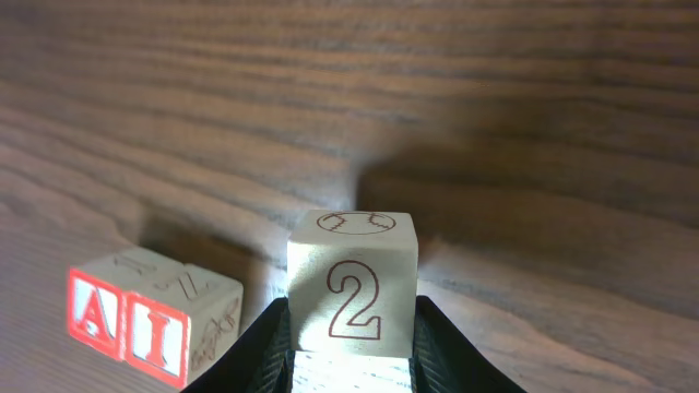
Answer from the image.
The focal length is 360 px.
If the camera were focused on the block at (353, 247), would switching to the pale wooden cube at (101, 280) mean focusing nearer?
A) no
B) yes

A

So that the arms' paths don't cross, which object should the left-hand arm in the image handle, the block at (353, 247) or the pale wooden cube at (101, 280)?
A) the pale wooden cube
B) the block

A

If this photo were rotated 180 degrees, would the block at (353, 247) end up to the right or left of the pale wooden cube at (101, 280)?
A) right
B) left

B

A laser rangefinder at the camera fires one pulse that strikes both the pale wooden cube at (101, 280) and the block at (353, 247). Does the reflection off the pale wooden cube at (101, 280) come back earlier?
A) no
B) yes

A

